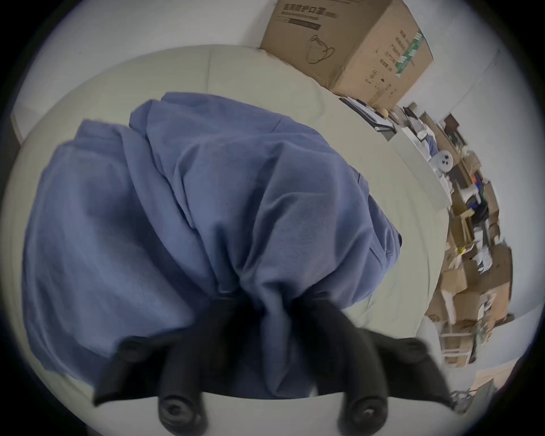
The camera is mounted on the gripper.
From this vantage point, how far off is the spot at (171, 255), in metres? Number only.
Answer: 0.099
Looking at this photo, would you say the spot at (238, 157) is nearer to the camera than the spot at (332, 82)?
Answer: Yes
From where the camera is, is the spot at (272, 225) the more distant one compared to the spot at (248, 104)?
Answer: No
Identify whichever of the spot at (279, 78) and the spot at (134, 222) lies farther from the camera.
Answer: spot at (279, 78)
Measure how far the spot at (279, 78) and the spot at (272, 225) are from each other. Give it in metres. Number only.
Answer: 0.429
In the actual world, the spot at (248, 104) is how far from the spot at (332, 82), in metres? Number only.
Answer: 0.409
